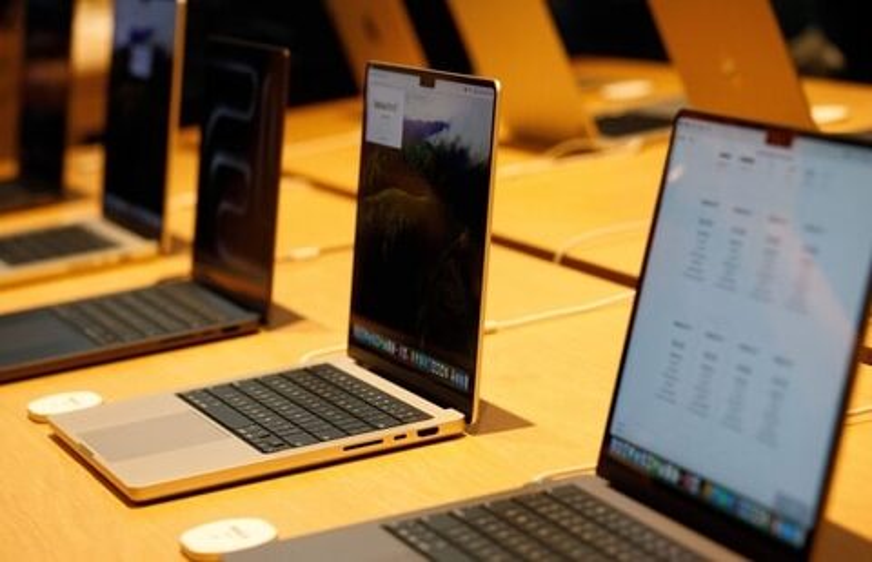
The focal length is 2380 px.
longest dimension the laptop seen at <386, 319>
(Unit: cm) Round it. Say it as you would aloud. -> thirty-four centimetres
